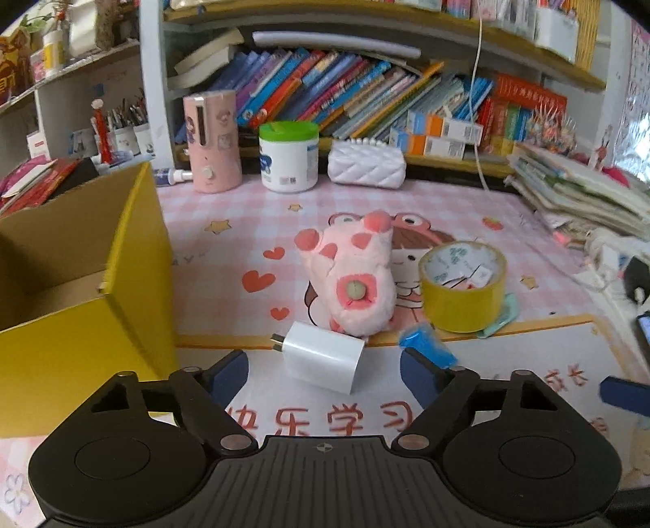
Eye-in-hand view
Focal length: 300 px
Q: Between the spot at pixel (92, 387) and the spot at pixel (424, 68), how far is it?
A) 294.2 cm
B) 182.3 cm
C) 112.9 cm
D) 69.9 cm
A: D) 69.9 cm
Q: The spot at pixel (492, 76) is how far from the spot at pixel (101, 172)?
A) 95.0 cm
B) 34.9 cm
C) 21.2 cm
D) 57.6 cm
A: A) 95.0 cm
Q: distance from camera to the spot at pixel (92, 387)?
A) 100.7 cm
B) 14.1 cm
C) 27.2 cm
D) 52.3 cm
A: B) 14.1 cm
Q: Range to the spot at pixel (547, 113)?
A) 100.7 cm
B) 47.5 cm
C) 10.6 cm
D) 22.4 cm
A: B) 47.5 cm
